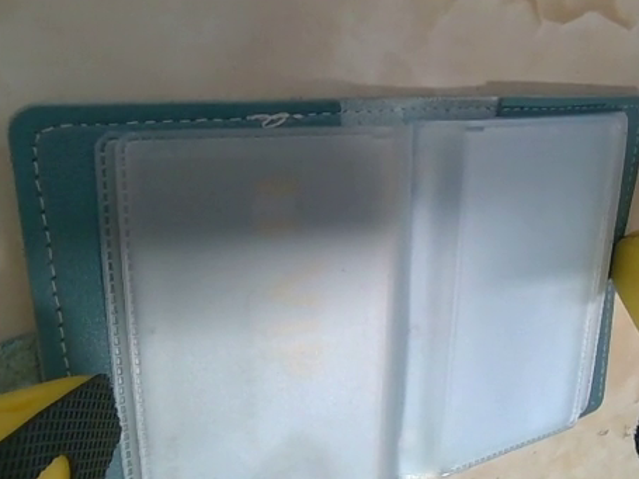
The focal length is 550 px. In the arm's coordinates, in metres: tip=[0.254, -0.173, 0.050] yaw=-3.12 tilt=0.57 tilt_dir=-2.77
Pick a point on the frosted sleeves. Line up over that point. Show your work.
Frosted sleeves: at (357, 316)
Going straight down, the gripper lands at: (309, 338)
Gap right in the image ≈ 0.012 m
Gap up in the image ≈ 0.002 m
Image right, in the arm's axes = (cos(yaw), sin(yaw)) = (cos(-3.12), sin(-3.12)) = (-1.000, -0.022)
Image up, in the arm's axes = (-sin(yaw), cos(yaw)) = (0.022, -1.000)
Move = gap right × image right + gap up × image up = 0.012 × (-1.000, -0.022) + 0.002 × (0.022, -1.000) = (-0.012, -0.002) m
Goal = tip + move = (0.254, -0.173) + (-0.012, -0.002) = (0.242, -0.175) m
Length of the move = √((-0.012)² + (-0.002)²) = 0.012 m
Lined up before moving (within 0.02 m)? 0.012 < 0.02, so yes
